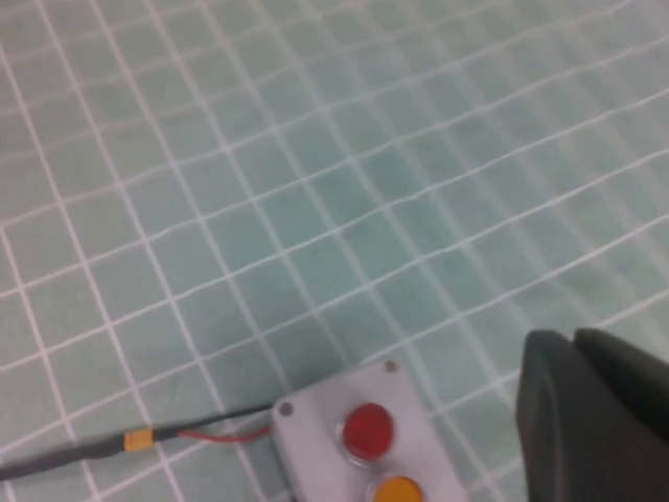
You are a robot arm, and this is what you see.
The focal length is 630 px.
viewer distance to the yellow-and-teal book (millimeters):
Yellow-and-teal book not found.
front-most of pixel (x=492, y=201), pixel (x=560, y=22):
pixel (x=492, y=201)
the box observed depth (millimeters):
323
range to pixel (x=339, y=186) (millimeters):
475
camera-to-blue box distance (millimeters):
No blue box in view.
